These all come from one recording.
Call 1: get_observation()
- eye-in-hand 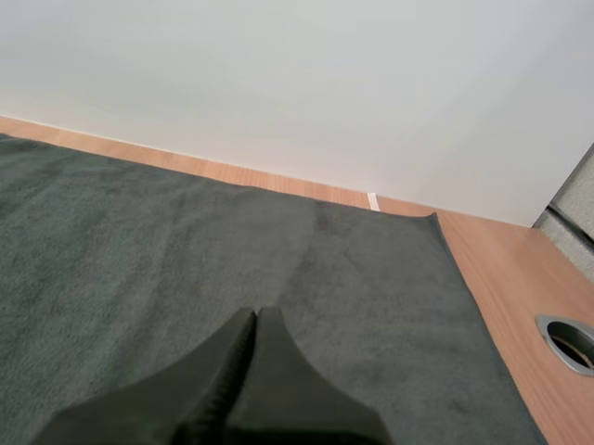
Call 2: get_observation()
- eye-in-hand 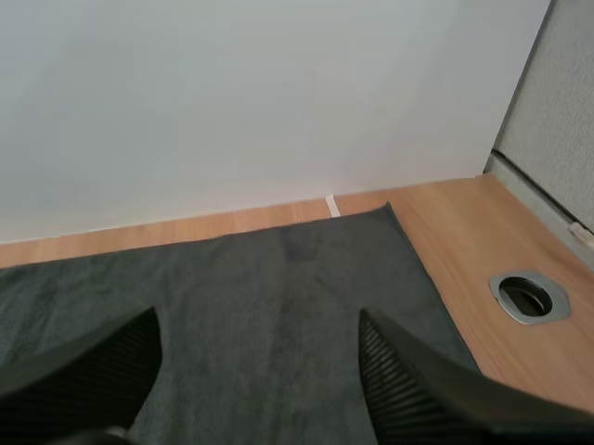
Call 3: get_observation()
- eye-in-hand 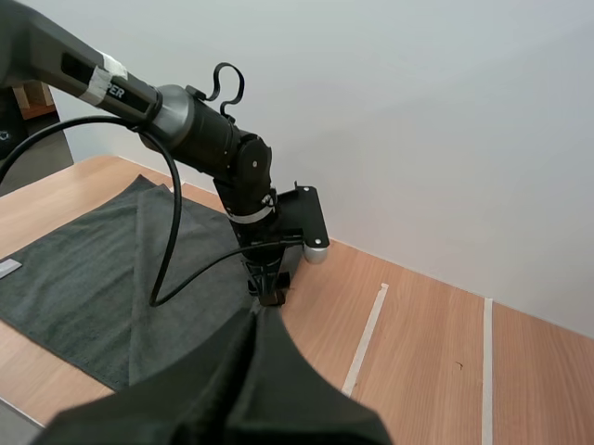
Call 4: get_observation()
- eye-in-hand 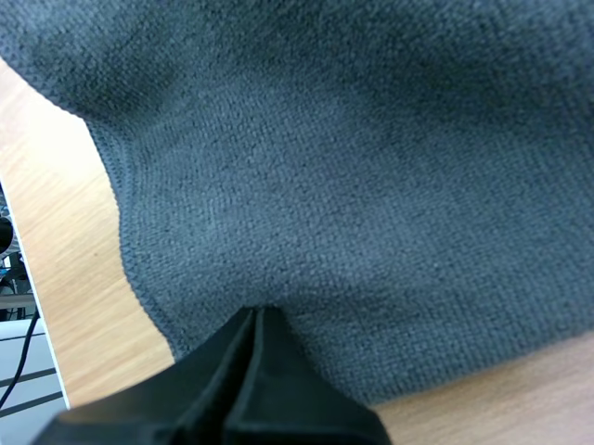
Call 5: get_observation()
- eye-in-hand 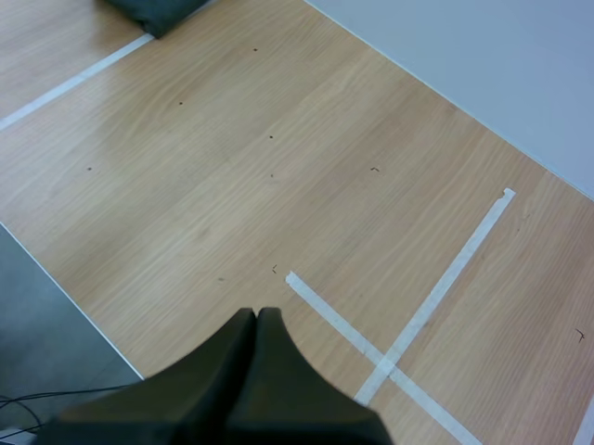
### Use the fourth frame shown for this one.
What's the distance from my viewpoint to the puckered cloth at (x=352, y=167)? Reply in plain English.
The camera is separated from the puckered cloth at (x=352, y=167) by 4.1in.

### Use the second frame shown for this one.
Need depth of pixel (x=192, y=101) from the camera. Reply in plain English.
Relative to the camera, pixel (x=192, y=101) sits at a depth of 15.7in.

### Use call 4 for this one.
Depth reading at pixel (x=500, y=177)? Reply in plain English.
Pixel (x=500, y=177) is at a depth of 3.7in.

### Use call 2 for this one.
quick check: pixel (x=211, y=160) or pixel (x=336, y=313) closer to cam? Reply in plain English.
Of pixel (x=336, y=313) and pixel (x=211, y=160), the one nearer the lens is pixel (x=336, y=313).

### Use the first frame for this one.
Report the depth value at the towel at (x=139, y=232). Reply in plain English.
The depth at the towel at (x=139, y=232) is 12.8in.

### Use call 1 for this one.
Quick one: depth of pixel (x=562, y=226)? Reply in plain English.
The camera's distance to pixel (x=562, y=226) comes out to 19.6in.

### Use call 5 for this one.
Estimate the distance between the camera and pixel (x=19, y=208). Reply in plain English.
From the lens, pixel (x=19, y=208) is about 13.3in away.

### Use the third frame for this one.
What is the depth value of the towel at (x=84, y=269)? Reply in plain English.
From the lens, the towel at (x=84, y=269) is about 20.7in away.

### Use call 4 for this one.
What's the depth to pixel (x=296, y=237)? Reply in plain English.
Along the camera's viewing axis, pixel (x=296, y=237) is 4.0in out.

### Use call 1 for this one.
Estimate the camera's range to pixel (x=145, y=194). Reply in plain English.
Judging by eye, pixel (x=145, y=194) is 14.7in from the camera.

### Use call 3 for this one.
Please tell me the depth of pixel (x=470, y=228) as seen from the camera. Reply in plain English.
Pixel (x=470, y=228) sits 21.1in from the camera.

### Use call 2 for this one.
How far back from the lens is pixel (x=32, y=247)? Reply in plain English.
The camera's distance to pixel (x=32, y=247) comes out to 18.7in.

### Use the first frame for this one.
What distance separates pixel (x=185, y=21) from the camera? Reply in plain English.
The camera sees pixel (x=185, y=21) at a depth of 14.9in.

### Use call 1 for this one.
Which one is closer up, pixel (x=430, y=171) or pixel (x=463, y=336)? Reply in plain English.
Of pixel (x=430, y=171) and pixel (x=463, y=336), the one in front from the camera's view is pixel (x=463, y=336).

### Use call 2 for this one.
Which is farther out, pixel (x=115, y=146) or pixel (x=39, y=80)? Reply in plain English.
Between pixel (x=115, y=146) and pixel (x=39, y=80), the object deeper in the scene is pixel (x=115, y=146).

